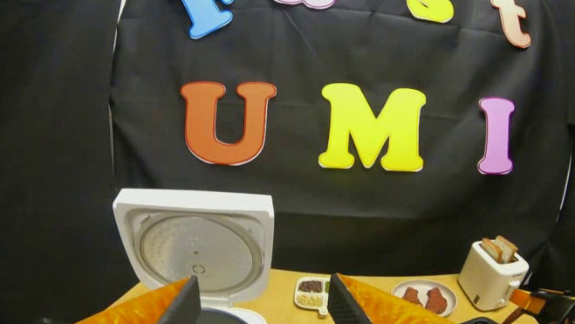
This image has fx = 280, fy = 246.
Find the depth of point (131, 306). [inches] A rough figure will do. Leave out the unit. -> 4
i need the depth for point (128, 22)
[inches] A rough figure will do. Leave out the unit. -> 31
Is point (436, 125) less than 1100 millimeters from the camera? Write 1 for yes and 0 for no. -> 1
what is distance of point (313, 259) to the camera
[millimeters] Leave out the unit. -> 848
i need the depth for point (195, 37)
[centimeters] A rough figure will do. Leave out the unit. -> 80
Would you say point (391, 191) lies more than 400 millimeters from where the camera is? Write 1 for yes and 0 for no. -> 1
